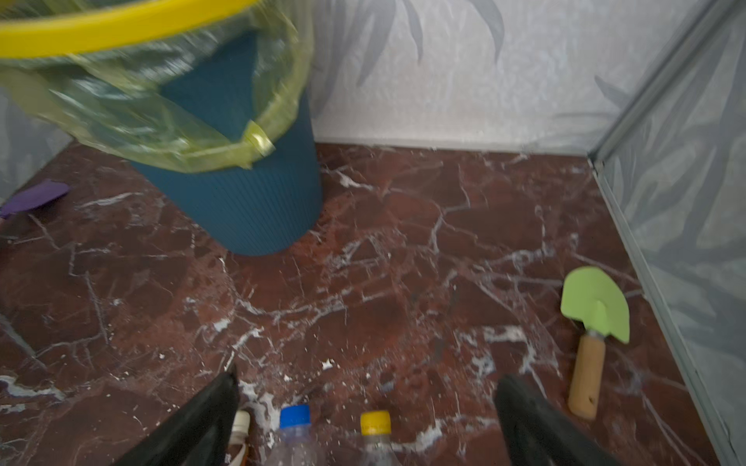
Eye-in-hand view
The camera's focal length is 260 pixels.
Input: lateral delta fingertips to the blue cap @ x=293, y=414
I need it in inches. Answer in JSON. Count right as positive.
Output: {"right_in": -2.6}
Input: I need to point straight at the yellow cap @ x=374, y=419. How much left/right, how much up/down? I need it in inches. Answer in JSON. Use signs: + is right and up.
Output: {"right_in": 0.5, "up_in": -7.0}
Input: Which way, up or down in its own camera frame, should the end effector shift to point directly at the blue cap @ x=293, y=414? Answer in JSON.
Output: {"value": "down"}
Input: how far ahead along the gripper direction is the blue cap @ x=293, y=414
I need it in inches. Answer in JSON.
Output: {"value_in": 3.9}
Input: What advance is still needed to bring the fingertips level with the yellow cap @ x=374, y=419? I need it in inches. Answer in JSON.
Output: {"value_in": 3.6}
